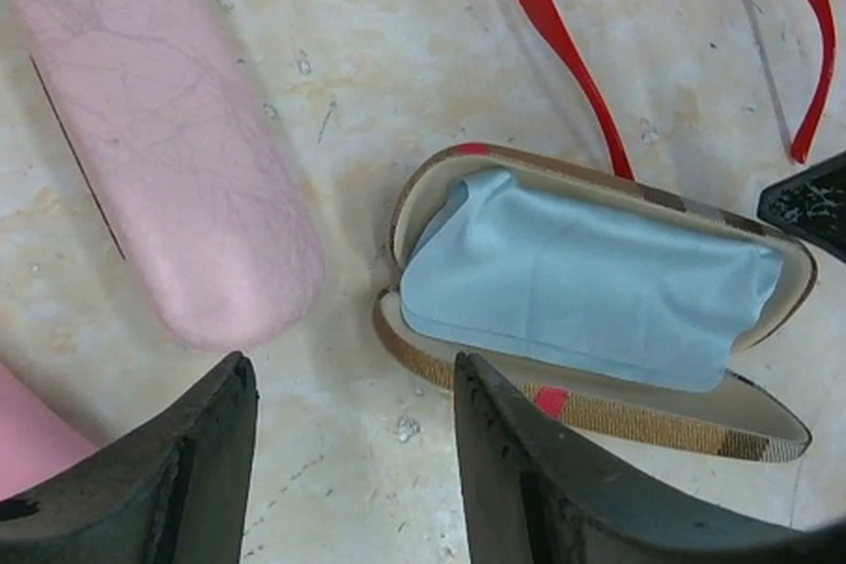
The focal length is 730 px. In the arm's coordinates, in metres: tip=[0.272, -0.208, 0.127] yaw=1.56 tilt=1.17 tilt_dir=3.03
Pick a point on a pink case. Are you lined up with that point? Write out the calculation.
Pink case: pixel (152, 96)
Where the gripper would land if lowered vertically: (283, 422)
Error right in the picture ≈ -0.051 m
Error up in the picture ≈ 0.096 m
Picture right, in the arm's axes = (cos(yaw), sin(yaw)) = (cos(1.56), sin(1.56)) = (0.011, 1.000)
Picture up, in the arm's axes = (-sin(yaw), cos(yaw)) = (-1.000, 0.011)
Move = error right · picture right + error up · picture up = -0.051 · (0.011, 1.000) + 0.096 · (-1.000, 0.011) = (-0.097, -0.050) m
Target = tip + move = (0.272, -0.208) + (-0.097, -0.050) = (0.175, -0.258) m
Distance to move = √((-0.097)² + (-0.050)²) = 0.109 m
Lined up (within 0.02 m)? 0.109 ≥ 0.02, so no
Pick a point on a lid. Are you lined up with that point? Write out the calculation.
Lid: pixel (734, 419)
Where the gripper would land if lowered vertically: (283, 422)
Error right in the picture ≈ 0.145 m
Error up in the picture ≈ 0.001 m
Picture right, in the arm's axes = (cos(yaw), sin(yaw)) = (cos(1.56), sin(1.56)) = (0.011, 1.000)
Picture up, in the arm's axes = (-sin(yaw), cos(yaw)) = (-1.000, 0.011)
Move = error right · picture right + error up · picture up = 0.145 · (0.011, 1.000) + 0.001 · (-1.000, 0.011) = (0.001, 0.145) m
Target = tip + move = (0.272, -0.208) + (0.001, 0.145) = (0.273, -0.063) m
Distance to move = √(0.001² + 0.145²) = 0.145 m
Lined up (within 0.02 m)? 0.145 ≥ 0.02, so no
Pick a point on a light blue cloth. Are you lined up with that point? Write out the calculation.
Light blue cloth: pixel (531, 273)
Where the gripper would land if lowered vertically: (283, 422)
Error right in the picture ≈ 0.086 m
Error up in the picture ≈ 0.054 m
Picture right, in the arm's axes = (cos(yaw), sin(yaw)) = (cos(1.56), sin(1.56)) = (0.011, 1.000)
Picture up, in the arm's axes = (-sin(yaw), cos(yaw)) = (-1.000, 0.011)
Move = error right · picture right + error up · picture up = 0.086 · (0.011, 1.000) + 0.054 · (-1.000, 0.011) = (-0.053, 0.087) m
Target = tip + move = (0.272, -0.208) + (-0.053, 0.087) = (0.219, -0.121) m
Distance to move = √((-0.053)² + 0.087²) = 0.102 m
Lined up (within 0.02 m)? 0.102 ≥ 0.02, so no
